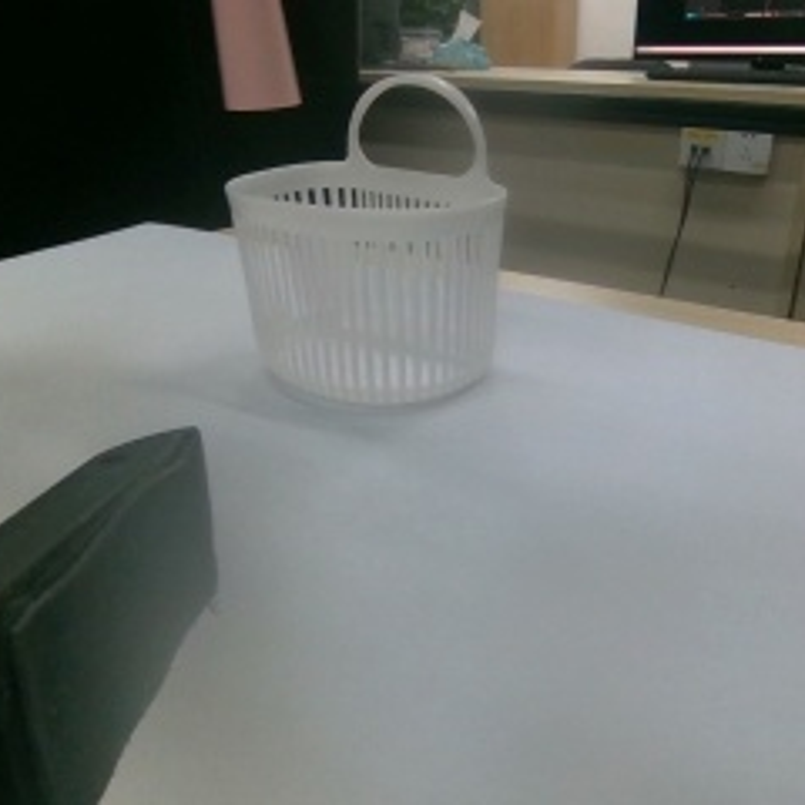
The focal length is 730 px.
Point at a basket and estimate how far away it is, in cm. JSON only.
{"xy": [367, 286], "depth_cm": 31.3}
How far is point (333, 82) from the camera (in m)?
1.354
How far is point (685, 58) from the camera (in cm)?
172.7
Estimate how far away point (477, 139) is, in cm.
34.9
